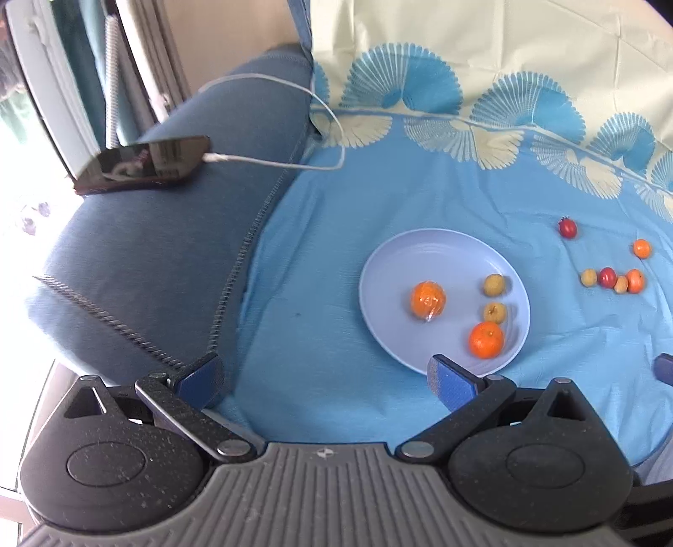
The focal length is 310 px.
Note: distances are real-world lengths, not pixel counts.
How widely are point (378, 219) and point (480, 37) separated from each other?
466 mm

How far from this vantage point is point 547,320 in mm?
308

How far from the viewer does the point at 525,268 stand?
358 millimetres

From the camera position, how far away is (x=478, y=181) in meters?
0.458

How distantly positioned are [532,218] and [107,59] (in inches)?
34.27

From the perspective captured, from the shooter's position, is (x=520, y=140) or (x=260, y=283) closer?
(x=260, y=283)

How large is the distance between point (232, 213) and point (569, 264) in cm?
45.5

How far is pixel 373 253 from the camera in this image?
1.156ft

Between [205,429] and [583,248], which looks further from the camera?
[583,248]

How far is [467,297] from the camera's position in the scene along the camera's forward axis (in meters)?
0.332

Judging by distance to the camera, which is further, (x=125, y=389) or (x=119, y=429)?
(x=125, y=389)

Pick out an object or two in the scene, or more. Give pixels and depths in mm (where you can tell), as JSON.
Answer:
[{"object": "white cable", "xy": [294, 164]}, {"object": "blue sofa cushion", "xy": [147, 261], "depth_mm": 226}, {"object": "dark phone", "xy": [142, 164], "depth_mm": 260}, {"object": "pale blue plate", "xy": [437, 256], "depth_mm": 367}]

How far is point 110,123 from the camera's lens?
0.492m

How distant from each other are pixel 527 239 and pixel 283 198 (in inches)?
14.50

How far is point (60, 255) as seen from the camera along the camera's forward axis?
201 mm

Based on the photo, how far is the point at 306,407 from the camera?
0.907 feet

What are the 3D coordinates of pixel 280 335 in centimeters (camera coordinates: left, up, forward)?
(5.0, -5.7, 32.5)

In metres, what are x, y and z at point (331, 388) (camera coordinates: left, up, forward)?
(-0.003, -0.102, 0.286)
